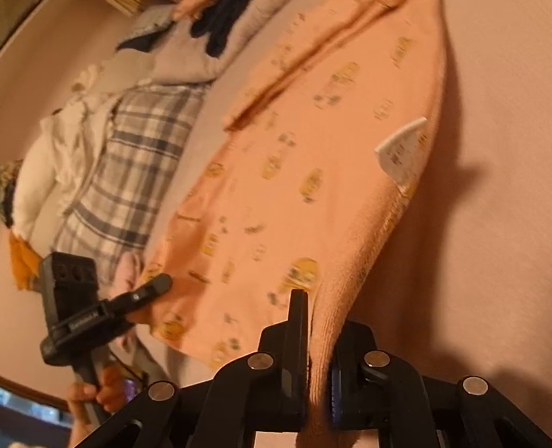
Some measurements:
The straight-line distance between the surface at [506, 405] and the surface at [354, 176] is 0.13 m.
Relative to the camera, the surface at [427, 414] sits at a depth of 0.05 m.
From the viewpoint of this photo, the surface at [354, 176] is 0.16 m away.
